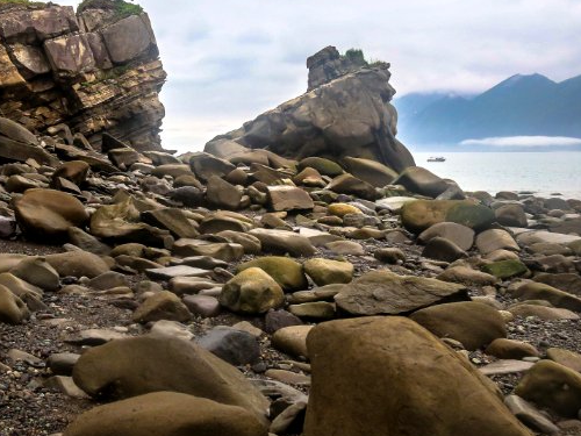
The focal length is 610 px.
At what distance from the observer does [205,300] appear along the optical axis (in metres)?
5.95

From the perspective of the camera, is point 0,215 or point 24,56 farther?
point 24,56

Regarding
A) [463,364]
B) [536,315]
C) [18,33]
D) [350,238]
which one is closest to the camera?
[463,364]

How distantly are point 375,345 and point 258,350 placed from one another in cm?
188

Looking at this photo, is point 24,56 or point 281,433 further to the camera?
point 24,56

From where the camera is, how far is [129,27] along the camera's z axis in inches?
920

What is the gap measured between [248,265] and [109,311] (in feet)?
6.96

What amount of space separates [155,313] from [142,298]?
21.7 inches

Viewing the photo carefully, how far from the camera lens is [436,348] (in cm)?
317

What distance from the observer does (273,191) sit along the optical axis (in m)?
14.8

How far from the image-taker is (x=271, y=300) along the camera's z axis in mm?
5990

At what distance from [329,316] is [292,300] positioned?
59cm

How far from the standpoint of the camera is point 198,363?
11.6 feet

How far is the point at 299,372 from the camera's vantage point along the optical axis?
4659 millimetres

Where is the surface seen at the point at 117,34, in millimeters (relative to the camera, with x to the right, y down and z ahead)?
(-6742, -7187, 22896)

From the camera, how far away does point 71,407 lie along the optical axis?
3.44 meters

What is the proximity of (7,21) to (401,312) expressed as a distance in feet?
59.9

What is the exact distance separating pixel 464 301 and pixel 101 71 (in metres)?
19.5

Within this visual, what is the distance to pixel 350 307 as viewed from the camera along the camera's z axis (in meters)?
5.85

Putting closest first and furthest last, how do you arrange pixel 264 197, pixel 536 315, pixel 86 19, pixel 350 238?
pixel 536 315 < pixel 350 238 < pixel 264 197 < pixel 86 19

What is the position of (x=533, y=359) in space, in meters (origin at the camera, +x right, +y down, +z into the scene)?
(1.94, 1.15, 5.35)

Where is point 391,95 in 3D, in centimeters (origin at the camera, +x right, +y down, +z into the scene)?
(477, -599, 3083)

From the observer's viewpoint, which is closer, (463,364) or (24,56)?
(463,364)
